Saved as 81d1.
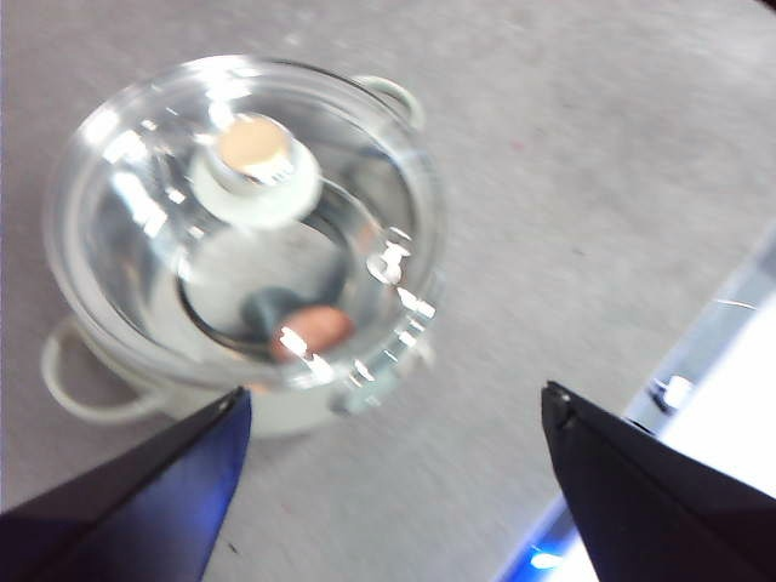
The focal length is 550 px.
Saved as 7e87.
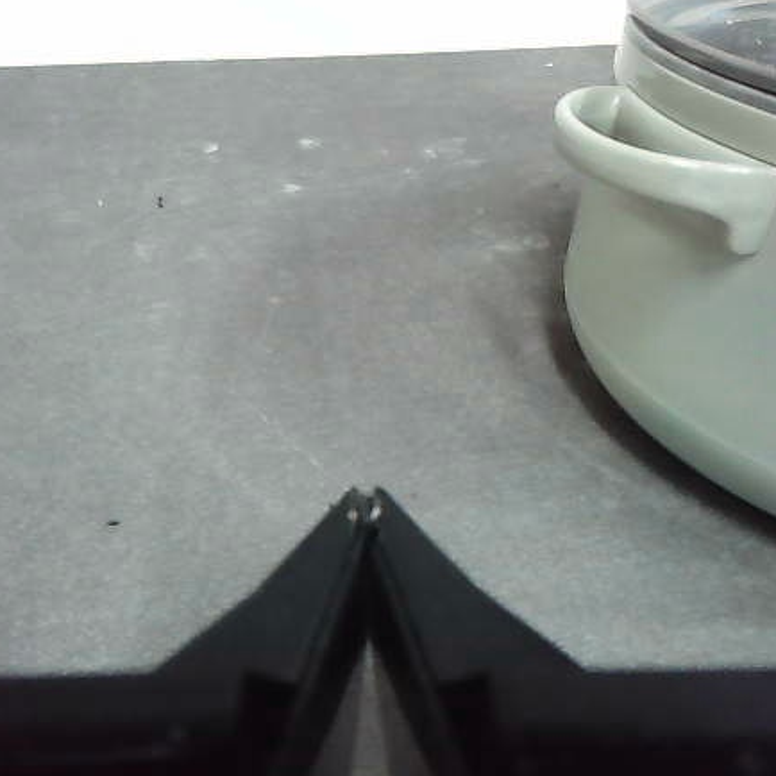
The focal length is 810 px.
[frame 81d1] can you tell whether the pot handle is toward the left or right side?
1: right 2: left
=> 2
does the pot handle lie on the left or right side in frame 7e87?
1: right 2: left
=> 1
